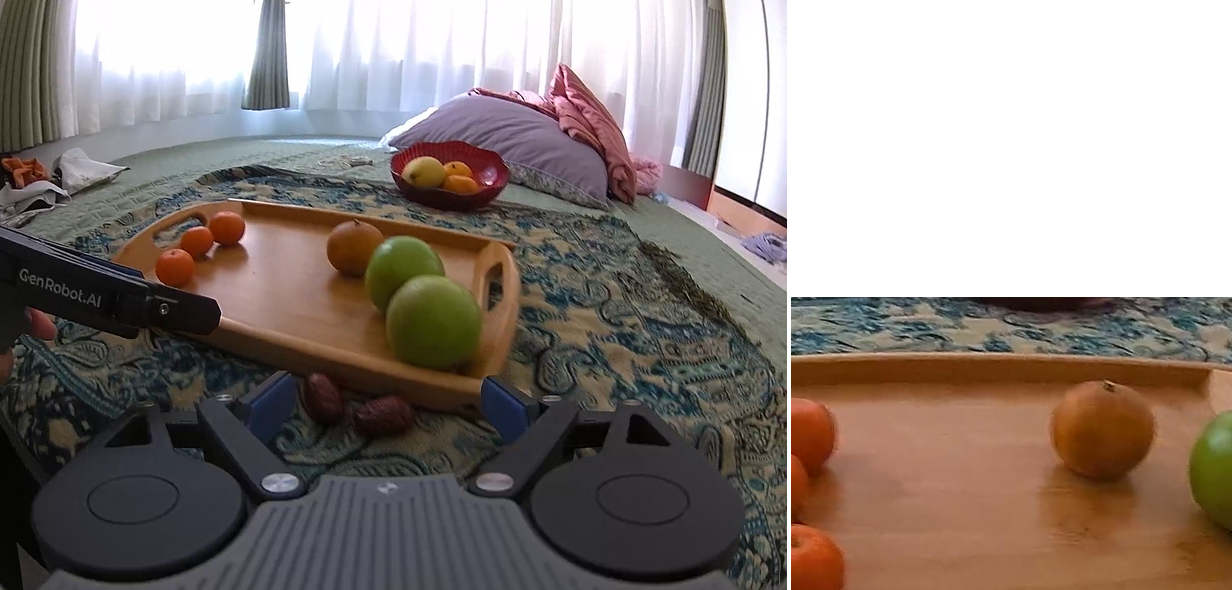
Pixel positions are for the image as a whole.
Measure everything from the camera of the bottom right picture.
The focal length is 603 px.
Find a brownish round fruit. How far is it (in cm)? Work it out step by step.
Pixel: (1102, 429)
Edge pixels: (1051, 417), (1152, 445)
Span in pixels = √((1152 - 1051)² + (445 - 417)²) = 105 px
Physical span ≈ 5.1 cm
Distance = focal length × physical span / span in pixels = 603 × 5.1 / 105 = 29.3 cm
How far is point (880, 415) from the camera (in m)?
0.327
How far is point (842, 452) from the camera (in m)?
0.292
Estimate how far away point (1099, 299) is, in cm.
61.1
